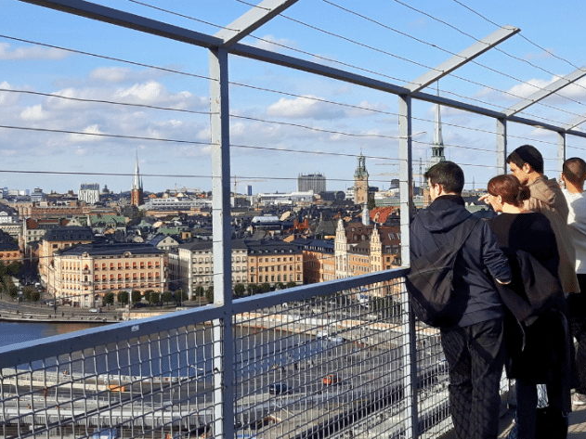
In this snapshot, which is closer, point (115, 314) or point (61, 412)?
point (61, 412)

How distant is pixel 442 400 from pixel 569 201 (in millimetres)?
1530

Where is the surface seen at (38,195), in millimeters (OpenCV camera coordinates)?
(-1214, -115, 3563)

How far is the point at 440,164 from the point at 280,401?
138 centimetres

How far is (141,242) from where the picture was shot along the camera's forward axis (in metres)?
4.71

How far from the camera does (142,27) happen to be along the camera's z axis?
2.66 metres

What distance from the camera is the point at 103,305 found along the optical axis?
11.0 feet

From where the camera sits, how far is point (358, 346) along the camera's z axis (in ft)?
12.5

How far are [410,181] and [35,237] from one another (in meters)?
2.14

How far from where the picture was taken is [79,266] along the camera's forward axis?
11.7 ft

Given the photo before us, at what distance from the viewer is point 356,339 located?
12.5ft

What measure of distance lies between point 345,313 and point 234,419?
97 cm

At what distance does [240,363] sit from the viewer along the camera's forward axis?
301cm

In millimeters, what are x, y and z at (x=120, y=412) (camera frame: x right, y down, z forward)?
(-563, 629, 2438)

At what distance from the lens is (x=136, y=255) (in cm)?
413

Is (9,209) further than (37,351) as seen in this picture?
Yes

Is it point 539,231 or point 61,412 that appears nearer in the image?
point 61,412

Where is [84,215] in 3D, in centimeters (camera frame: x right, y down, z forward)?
(-117, -2, 418)

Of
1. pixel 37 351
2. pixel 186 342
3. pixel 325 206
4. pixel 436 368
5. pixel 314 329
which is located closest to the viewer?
pixel 37 351

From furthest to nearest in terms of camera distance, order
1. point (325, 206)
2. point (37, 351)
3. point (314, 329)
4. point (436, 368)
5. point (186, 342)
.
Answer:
point (325, 206) → point (436, 368) → point (314, 329) → point (186, 342) → point (37, 351)

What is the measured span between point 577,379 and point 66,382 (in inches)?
134

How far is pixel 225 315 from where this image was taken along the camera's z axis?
291 centimetres

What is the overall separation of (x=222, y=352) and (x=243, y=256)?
64 centimetres
